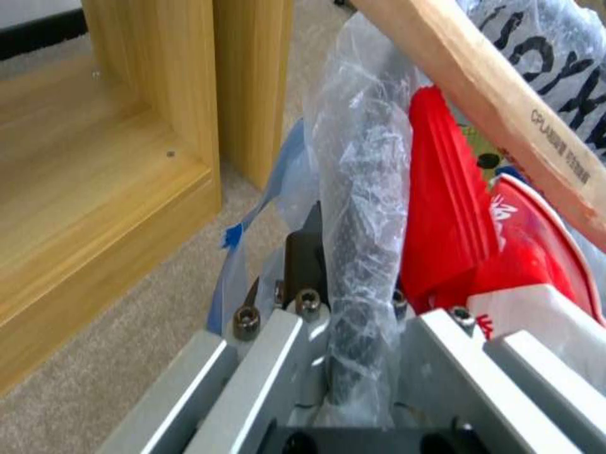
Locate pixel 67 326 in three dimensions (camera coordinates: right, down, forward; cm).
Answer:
(-33.9, 10.5, 43.9)

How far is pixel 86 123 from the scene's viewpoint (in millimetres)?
554

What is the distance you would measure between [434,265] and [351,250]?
0.101ft

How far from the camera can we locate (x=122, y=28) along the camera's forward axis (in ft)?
1.806

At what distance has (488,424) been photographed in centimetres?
6.5

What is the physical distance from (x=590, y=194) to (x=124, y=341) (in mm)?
535

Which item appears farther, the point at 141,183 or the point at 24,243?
the point at 141,183

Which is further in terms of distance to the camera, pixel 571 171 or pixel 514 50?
pixel 514 50

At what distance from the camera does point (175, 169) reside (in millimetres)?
534

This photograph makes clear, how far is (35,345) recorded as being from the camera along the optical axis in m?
0.409

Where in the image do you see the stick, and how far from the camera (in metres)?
(505,113), 0.094 metres

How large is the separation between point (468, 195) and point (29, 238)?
1.767 feet

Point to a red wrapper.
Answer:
(448, 208)

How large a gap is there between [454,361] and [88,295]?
0.509m

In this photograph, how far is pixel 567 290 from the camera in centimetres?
11.6

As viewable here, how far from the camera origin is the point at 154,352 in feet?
1.530

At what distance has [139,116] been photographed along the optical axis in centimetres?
58.6

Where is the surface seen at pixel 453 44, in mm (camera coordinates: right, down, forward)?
(42, -39, 88)

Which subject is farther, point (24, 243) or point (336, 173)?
point (24, 243)
